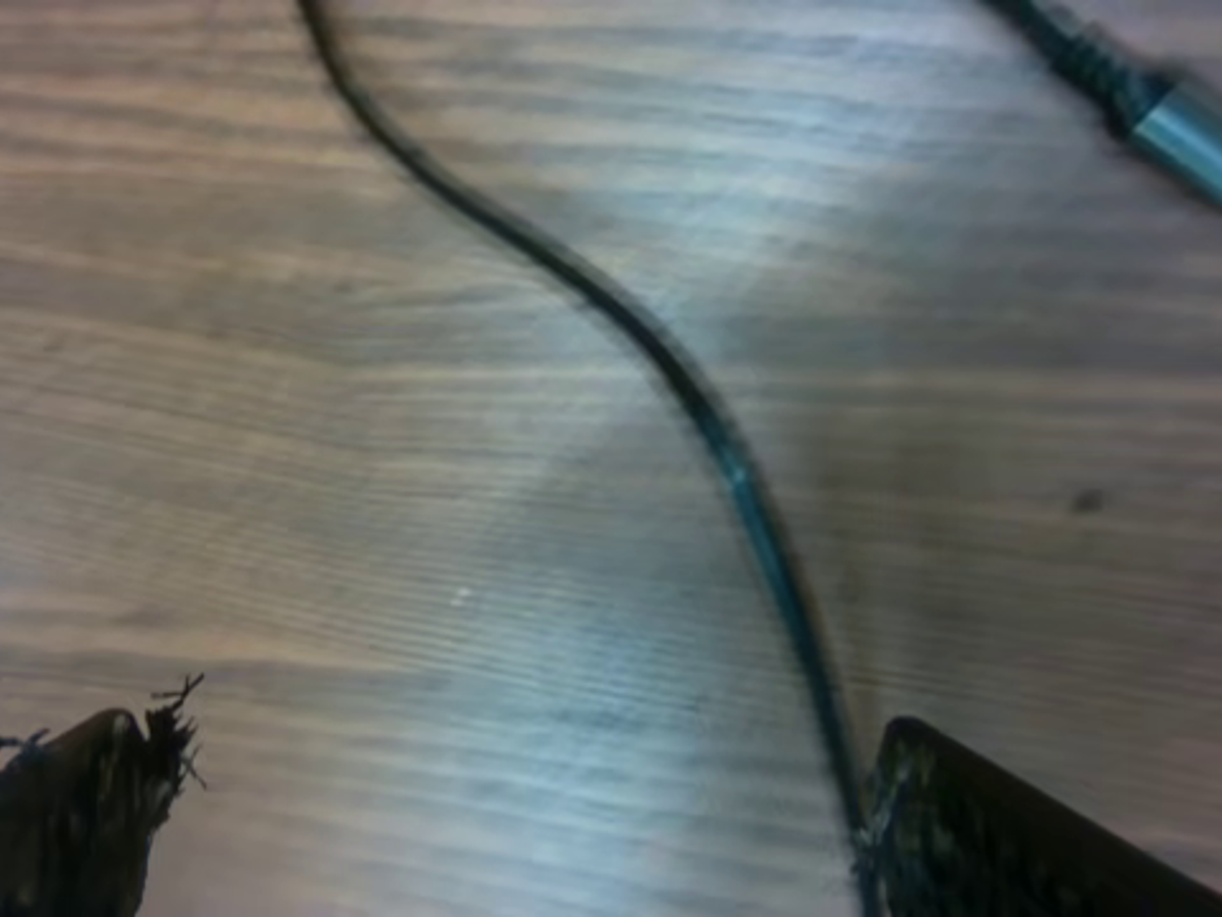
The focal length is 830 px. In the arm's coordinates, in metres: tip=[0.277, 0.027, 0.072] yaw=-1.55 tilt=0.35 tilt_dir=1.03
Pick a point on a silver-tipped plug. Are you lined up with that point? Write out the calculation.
Silver-tipped plug: at (1197, 136)
Spot straight below the gripper: (644, 531)
Error right in the image ≈ 0.083 m
Error up in the image ≈ 0.073 m
Image right, in the arm's axes = (cos(yaw), sin(yaw)) = (cos(-1.55), sin(-1.55)) = (0.021, -1.000)
Image up, in the arm's axes = (-sin(yaw), cos(yaw)) = (1.000, 0.021)
Move = error right · image right + error up · image up = 0.083 · (0.021, -1.000) + 0.073 · (1.000, 0.021) = (0.075, -0.081) m
Target = tip + move = (0.277, 0.027) + (0.075, -0.081) = (0.352, -0.054) m
Distance to move = √(0.075² + (-0.081)²) = 0.110 m
Lined up (within 0.02 m)? 0.110 ≥ 0.02, so no
